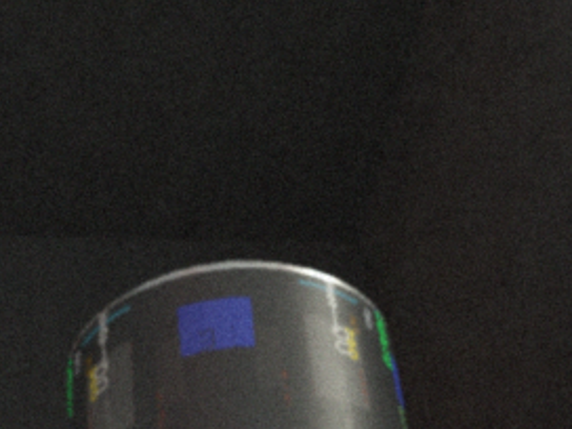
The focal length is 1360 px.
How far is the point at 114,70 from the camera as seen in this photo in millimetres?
499

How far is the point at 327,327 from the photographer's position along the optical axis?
289 millimetres

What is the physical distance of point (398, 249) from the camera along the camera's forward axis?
0.52 metres

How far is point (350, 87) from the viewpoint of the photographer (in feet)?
1.69

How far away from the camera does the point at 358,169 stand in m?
0.55

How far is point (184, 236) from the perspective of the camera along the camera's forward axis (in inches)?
22.32

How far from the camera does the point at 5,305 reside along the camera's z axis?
0.53m
